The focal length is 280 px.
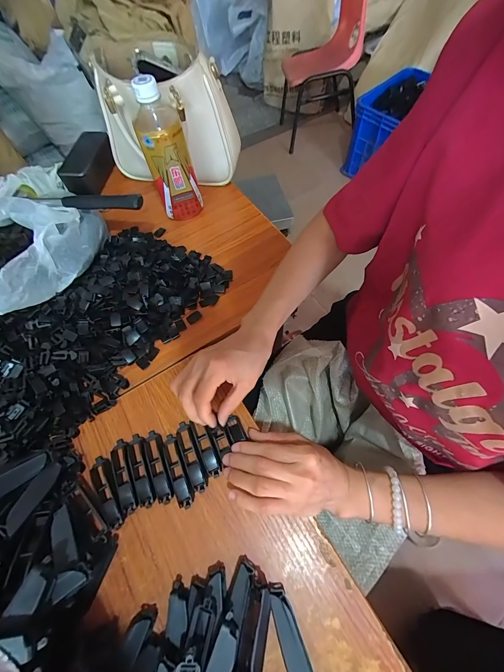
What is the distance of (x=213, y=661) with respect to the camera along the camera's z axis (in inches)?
8.83

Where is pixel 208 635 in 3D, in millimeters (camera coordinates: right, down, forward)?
(-36, 249, 234)

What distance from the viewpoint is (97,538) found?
0.921ft

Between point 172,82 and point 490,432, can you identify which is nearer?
point 490,432

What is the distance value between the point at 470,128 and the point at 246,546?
38.9 centimetres

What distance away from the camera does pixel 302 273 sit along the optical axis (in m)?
0.351

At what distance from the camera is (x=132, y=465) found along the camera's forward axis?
312 millimetres

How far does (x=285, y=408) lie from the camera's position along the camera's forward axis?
474mm

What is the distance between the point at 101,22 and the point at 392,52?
1.259 meters

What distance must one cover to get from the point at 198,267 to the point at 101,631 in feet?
1.353

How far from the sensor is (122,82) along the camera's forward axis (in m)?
0.386

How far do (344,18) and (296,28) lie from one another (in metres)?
0.236

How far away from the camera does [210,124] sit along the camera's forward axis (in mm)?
432

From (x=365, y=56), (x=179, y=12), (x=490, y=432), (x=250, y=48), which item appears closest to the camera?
(x=490, y=432)

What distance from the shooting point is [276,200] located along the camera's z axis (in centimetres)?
109.6

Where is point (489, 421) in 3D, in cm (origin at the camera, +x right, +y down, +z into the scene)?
(17.1, 6.1, 20.2)

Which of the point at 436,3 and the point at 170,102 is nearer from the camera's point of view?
the point at 170,102

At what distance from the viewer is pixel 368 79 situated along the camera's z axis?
1.395 m

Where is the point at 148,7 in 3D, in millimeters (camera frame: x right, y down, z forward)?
(-406, -1295, 1109)

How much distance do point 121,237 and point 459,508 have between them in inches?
22.33

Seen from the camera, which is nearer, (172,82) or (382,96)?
(172,82)

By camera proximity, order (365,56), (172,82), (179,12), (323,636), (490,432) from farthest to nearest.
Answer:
1. (365,56)
2. (179,12)
3. (172,82)
4. (323,636)
5. (490,432)

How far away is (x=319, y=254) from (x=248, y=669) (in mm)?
403
